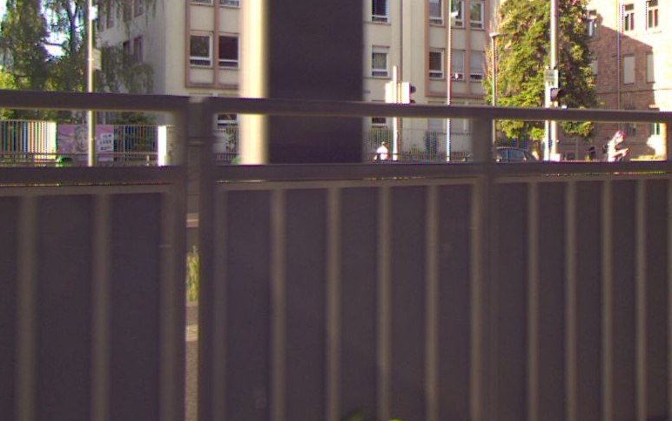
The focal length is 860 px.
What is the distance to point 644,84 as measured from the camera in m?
62.2

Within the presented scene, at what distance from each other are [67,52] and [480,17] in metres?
27.5

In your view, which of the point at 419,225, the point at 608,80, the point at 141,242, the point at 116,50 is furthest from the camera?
the point at 608,80

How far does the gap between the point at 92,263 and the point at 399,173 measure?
8083 mm

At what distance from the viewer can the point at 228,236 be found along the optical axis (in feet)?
38.3

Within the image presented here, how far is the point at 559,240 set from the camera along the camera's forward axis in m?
2.17

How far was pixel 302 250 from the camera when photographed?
34.8ft

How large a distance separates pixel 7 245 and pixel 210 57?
3678cm

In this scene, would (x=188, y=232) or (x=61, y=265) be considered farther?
(x=188, y=232)

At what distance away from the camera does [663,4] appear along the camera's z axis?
198 ft

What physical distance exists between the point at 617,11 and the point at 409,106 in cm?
6738

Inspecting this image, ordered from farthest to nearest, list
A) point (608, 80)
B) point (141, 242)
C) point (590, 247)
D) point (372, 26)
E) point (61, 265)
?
point (608, 80) → point (372, 26) → point (141, 242) → point (61, 265) → point (590, 247)

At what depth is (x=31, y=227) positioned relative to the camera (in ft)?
34.1

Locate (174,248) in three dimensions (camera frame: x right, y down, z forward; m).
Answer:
(-2.07, 0.46, 11.15)

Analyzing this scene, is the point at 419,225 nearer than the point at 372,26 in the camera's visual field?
Yes

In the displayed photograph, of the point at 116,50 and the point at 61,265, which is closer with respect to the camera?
the point at 61,265

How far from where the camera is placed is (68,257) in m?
9.53

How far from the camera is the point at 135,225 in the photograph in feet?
36.2

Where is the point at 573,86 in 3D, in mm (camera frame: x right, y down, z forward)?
(12987, -6521, 46517)

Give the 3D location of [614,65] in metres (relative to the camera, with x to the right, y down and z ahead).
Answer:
(21.31, -10.59, 64.62)

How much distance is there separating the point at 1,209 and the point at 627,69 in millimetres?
56319

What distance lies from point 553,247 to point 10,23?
41009 millimetres

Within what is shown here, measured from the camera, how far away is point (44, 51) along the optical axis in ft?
140
